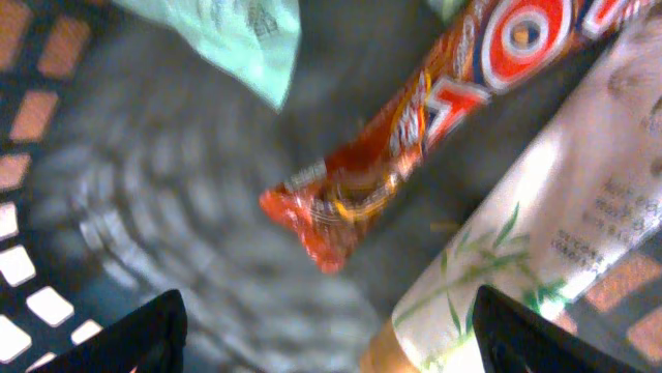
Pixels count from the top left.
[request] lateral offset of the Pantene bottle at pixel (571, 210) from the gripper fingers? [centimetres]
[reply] Right by 7.9 cm.
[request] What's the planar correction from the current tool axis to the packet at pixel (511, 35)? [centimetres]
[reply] Right by 5.4 cm / up by 6.9 cm.
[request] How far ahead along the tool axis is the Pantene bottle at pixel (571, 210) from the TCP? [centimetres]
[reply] About 2.3 cm.
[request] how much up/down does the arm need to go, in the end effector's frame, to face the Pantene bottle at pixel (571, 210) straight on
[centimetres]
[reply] Up by 1.8 cm.
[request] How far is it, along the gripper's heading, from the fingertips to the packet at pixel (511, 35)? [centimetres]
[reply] About 3.7 cm.
